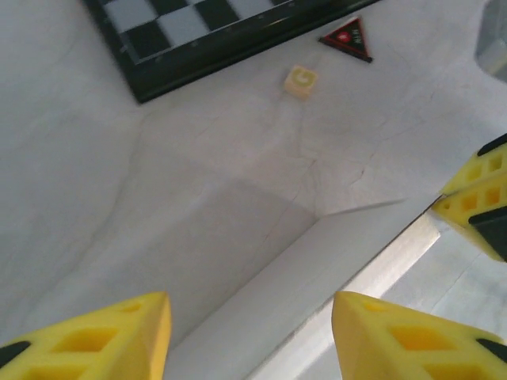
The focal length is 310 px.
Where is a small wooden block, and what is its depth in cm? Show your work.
Location: (302, 79)
Edge pixels: (294, 95), (306, 69)
Size in pixels = √((306 - 294)² + (95 - 69)²) = 29 px
True size ≈ 3.3 cm
Depth = focal length × true size / size in pixels = 310 × 3.3 / 29 = 35.3 cm
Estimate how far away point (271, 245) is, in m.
0.306
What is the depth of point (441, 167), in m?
0.346
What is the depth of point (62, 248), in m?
0.289
